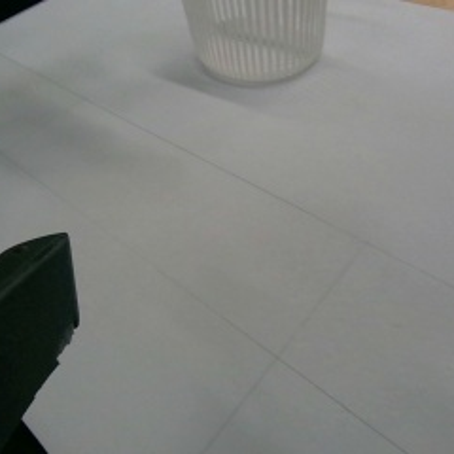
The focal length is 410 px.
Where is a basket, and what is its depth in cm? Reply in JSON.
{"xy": [256, 36], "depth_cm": 33.6}
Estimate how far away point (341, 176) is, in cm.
29.5
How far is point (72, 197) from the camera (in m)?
0.316
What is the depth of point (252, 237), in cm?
27.2
